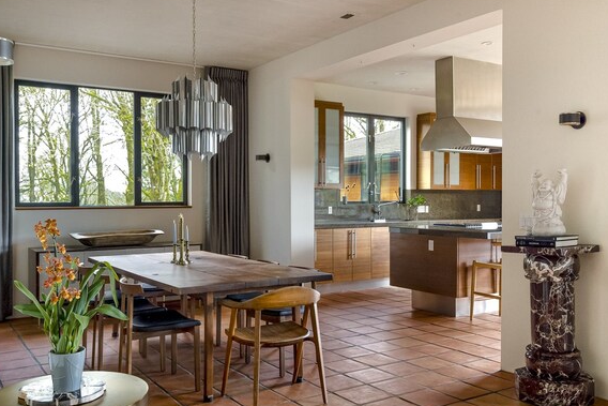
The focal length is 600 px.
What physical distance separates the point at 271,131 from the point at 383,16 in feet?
7.33

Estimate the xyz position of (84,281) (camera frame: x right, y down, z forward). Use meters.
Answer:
(-0.83, 0.29, 2.27)

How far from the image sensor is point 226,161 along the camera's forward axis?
7208 millimetres

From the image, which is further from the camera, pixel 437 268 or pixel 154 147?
pixel 154 147

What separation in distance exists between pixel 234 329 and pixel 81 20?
3.36 m

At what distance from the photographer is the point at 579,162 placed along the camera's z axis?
368 cm

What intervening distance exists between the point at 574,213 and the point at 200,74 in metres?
4.88

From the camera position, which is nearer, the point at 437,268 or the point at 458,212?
the point at 437,268

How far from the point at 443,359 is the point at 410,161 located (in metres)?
4.63

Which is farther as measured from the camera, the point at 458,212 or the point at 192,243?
the point at 458,212

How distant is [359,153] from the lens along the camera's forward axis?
847cm

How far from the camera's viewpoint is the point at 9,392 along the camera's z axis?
7.05ft

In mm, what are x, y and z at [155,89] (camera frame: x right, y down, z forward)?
(-1707, -1306, 6949)

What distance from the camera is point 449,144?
20.1 ft

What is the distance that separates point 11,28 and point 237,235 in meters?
3.22

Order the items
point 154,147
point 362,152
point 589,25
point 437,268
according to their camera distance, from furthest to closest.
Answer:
point 362,152 → point 154,147 → point 437,268 → point 589,25

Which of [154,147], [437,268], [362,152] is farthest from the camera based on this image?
[362,152]

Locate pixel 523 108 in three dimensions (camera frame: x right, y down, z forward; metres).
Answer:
(1.47, -0.63, 3.99)

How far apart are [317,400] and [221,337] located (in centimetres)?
174

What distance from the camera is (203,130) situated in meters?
4.50

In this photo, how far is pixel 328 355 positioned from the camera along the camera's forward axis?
15.1 feet

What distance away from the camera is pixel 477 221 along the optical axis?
9254 millimetres

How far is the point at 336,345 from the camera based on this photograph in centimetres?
490
